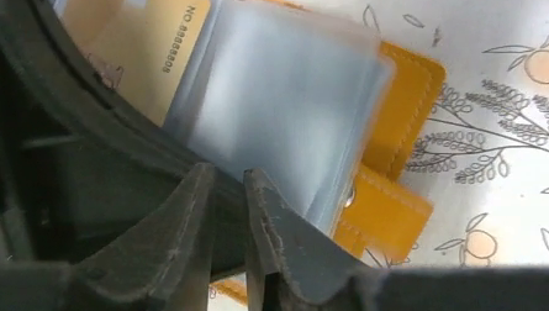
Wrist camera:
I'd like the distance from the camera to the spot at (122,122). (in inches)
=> The distance from the camera to the spot at (122,122) is 5.7 inches.
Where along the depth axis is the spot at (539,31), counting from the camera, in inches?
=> The distance between the lens and the spot at (539,31) is 6.8 inches.
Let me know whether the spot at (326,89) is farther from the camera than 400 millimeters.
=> no
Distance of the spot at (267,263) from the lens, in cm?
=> The camera is separated from the spot at (267,263) by 8.3 centimeters.
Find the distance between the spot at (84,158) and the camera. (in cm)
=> The spot at (84,158) sits 13.9 centimeters from the camera.
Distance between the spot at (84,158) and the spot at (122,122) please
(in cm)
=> From the spot at (84,158) to the spot at (122,122) it is 1.5 centimeters.
